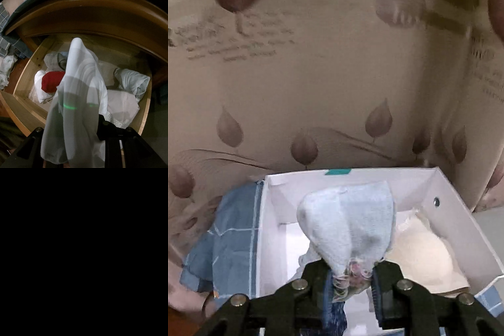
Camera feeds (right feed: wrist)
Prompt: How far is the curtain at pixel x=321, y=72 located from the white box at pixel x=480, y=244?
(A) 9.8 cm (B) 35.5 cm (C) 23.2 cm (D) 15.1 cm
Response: (B) 35.5 cm

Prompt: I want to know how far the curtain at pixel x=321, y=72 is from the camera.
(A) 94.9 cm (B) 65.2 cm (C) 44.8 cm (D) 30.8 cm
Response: (D) 30.8 cm

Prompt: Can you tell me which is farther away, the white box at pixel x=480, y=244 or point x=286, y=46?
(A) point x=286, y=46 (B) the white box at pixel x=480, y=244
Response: (A) point x=286, y=46

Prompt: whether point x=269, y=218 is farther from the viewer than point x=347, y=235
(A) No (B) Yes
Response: (B) Yes

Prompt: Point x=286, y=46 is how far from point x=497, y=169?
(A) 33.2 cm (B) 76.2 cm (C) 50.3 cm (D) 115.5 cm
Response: (C) 50.3 cm

